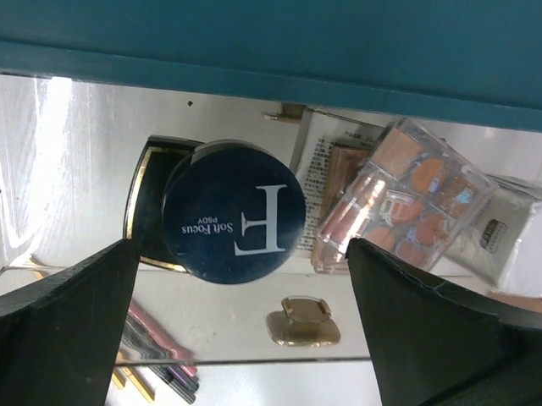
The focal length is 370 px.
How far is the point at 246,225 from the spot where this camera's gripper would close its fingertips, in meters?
0.013

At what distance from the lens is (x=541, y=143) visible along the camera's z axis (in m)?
0.345

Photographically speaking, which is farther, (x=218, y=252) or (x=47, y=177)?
(x=47, y=177)

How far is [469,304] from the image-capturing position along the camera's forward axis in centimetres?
8.3

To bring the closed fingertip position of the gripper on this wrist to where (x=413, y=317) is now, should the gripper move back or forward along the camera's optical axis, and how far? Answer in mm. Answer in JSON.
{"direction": "back", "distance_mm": 54}

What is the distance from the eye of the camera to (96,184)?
0.893ft

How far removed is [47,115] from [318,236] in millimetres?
209

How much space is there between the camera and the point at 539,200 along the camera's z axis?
18.8cm

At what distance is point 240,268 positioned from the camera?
16.7cm

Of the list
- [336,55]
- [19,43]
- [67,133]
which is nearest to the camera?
[19,43]

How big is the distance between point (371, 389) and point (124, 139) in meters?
0.363

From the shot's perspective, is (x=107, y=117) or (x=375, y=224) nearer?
(x=375, y=224)

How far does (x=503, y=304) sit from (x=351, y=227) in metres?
0.097

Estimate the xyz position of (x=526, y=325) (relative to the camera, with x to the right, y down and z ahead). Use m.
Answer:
(0.043, 0.021, 0.065)

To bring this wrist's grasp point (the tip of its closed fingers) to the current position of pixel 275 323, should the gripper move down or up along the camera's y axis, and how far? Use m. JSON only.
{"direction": "down", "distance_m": 0.046}

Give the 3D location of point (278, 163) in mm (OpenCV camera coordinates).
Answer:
(3, -17, 159)

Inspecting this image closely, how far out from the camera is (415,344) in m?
0.094

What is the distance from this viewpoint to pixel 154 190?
0.171 m

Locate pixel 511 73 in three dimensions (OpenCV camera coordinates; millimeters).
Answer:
(82, -45, 131)

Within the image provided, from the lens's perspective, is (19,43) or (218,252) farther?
(218,252)

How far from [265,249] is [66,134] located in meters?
0.186

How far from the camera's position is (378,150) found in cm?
17.4

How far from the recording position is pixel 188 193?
0.151 metres

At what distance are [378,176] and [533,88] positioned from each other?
6.5cm

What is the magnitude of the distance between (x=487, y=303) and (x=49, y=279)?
0.110 metres

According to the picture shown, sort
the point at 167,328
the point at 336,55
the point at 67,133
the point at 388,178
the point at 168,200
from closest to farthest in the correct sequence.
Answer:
the point at 336,55, the point at 168,200, the point at 388,178, the point at 67,133, the point at 167,328

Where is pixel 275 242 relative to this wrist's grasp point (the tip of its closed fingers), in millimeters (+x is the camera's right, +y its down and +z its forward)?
(14, 1, 18)
